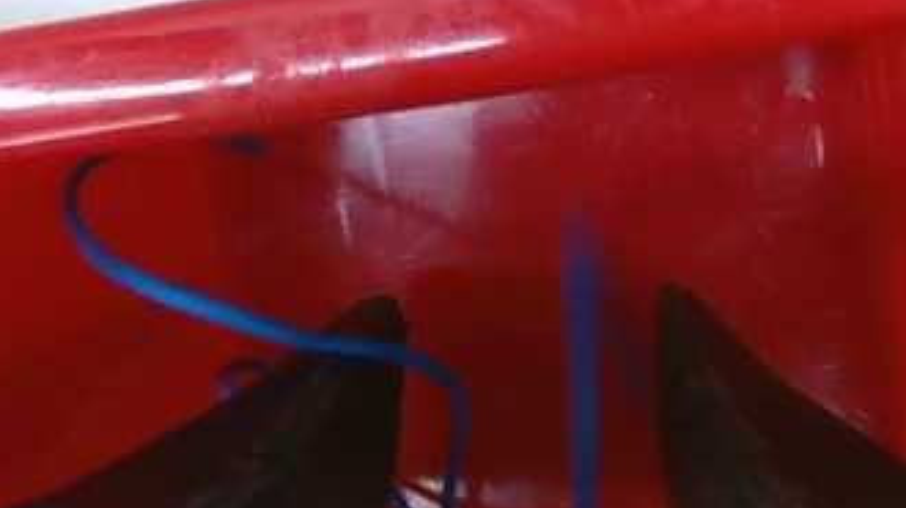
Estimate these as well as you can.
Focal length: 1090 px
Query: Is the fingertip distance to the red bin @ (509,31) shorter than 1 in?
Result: no
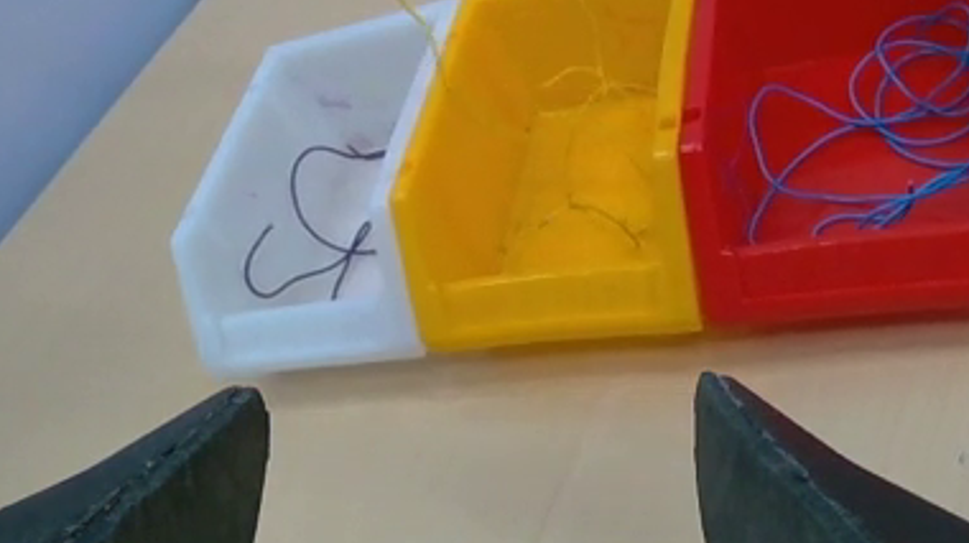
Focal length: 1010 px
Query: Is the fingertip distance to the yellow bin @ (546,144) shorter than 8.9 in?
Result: no
